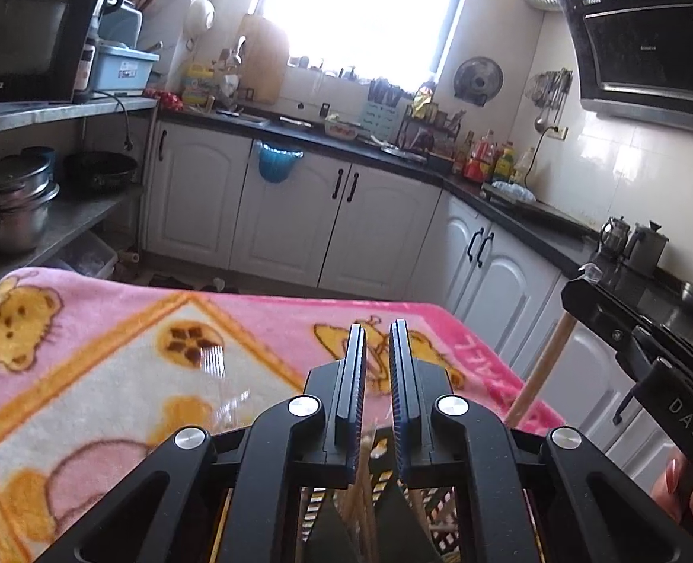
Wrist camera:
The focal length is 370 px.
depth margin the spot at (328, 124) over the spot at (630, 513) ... 163 cm
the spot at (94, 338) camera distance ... 37 cm
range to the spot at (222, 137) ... 129 cm
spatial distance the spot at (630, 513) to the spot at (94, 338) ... 49 cm
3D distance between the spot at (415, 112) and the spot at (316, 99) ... 53 cm
